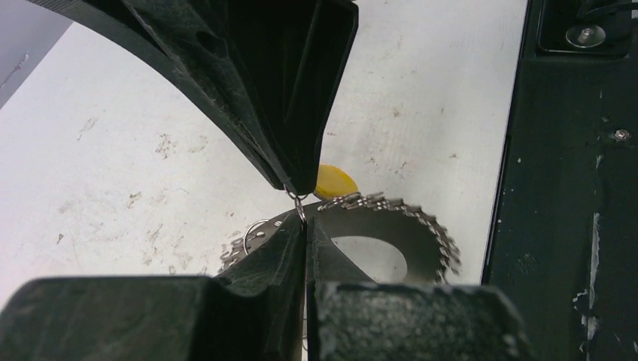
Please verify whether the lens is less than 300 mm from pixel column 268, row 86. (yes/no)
yes
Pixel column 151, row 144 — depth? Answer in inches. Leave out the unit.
15.3
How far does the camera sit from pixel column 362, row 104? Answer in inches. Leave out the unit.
13.2
